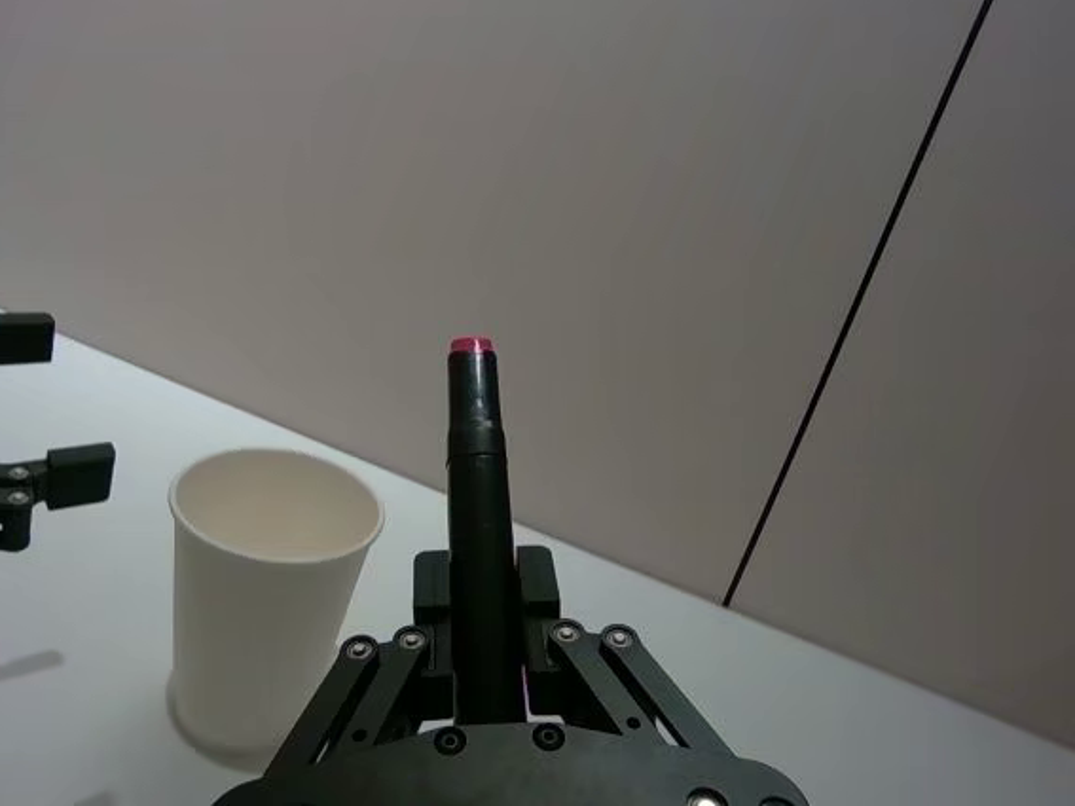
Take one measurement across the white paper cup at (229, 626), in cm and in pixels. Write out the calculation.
Real size: about 12.9 cm
Edges: (187, 735), (299, 451)
Apparent size = sqrt((299 - 187)^2 + (735 - 451)^2) = 305 px
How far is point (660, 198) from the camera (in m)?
0.47
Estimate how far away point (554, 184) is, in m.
0.49
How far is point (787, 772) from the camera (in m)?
0.39
